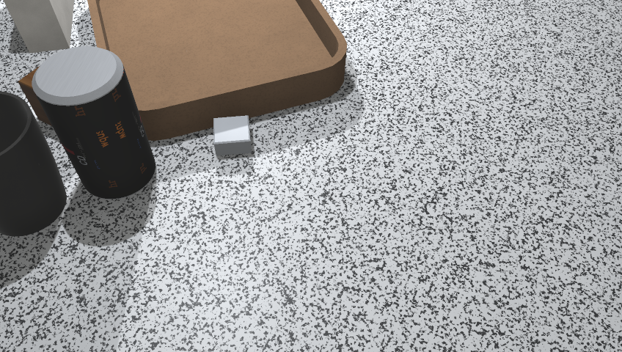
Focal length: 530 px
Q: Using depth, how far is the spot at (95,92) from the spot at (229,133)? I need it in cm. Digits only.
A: 14
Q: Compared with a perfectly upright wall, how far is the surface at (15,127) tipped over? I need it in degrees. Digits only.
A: 3
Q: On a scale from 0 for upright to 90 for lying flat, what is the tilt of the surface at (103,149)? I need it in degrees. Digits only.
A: 0
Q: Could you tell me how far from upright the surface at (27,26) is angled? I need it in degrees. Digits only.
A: 0
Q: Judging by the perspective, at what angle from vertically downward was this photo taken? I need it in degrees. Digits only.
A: 39
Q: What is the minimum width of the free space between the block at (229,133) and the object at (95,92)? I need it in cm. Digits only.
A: 6
